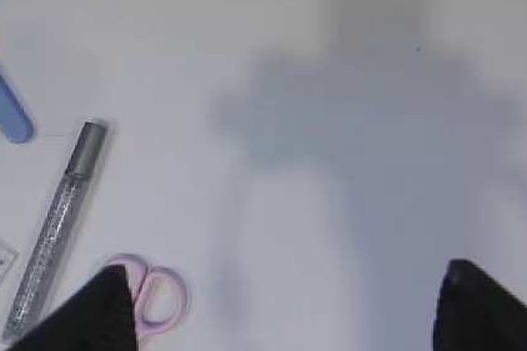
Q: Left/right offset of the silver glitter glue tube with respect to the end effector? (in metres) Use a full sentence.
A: Taken left-right from the claw, the silver glitter glue tube is located 0.116 m left.
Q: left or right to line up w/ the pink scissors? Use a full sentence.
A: Relative to my fingers, the pink scissors are on my left.
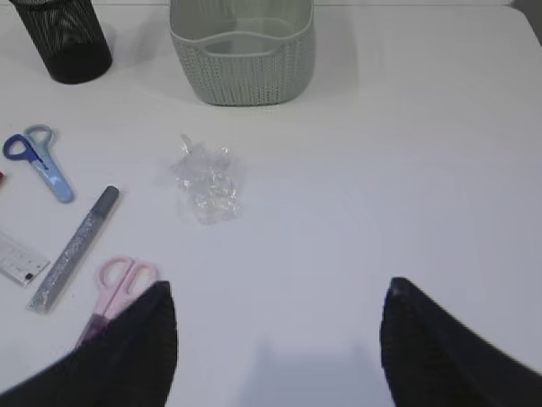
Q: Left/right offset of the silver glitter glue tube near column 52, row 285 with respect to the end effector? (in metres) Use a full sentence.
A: Taken left-right from the claw, the silver glitter glue tube is located 0.184 m left.
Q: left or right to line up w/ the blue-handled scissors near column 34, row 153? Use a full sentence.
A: Relative to my fingers, the blue-handled scissors near column 34, row 153 are on my left.
